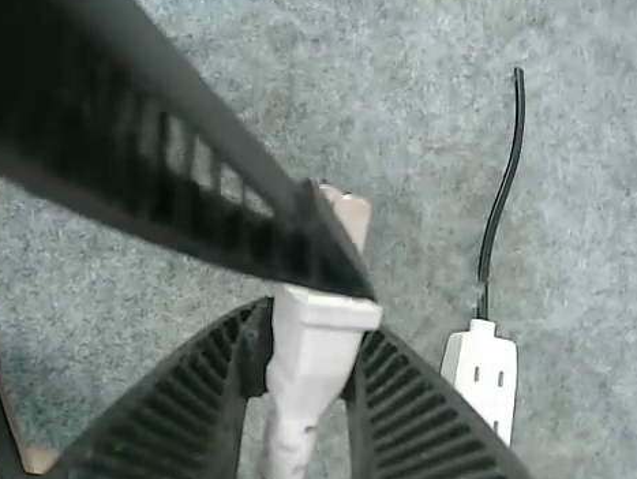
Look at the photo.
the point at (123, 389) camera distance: 26.0 centimetres
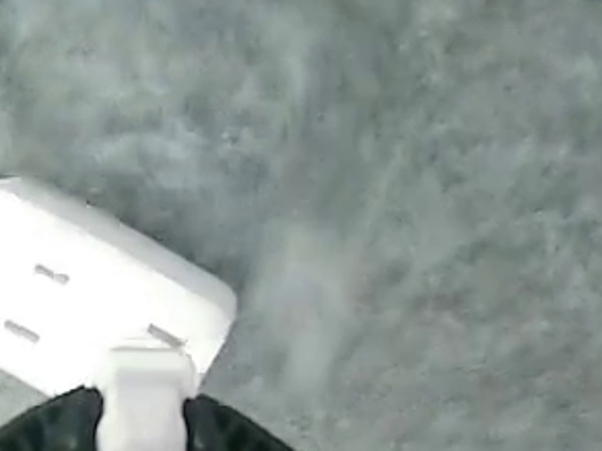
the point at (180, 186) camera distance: 17.4 centimetres
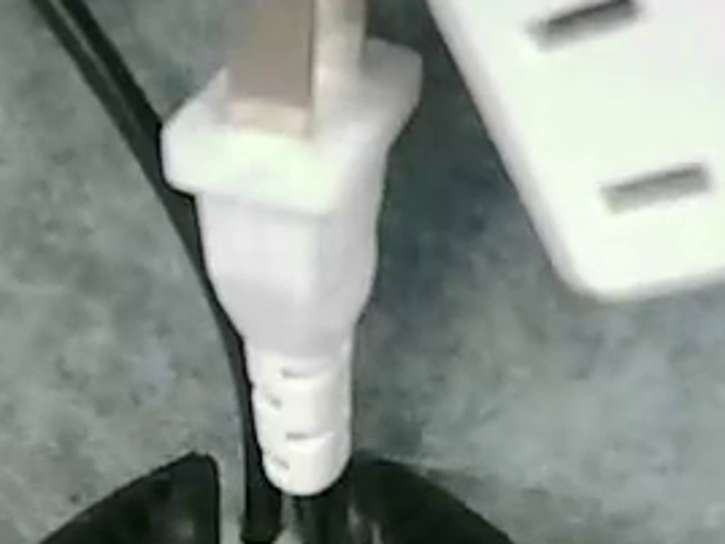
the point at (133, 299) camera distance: 13.3 centimetres
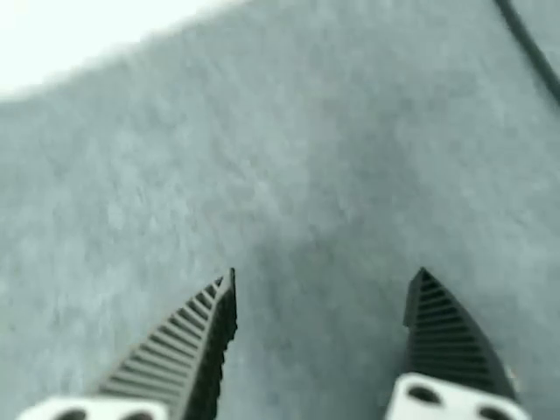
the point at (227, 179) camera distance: 16.9 centimetres
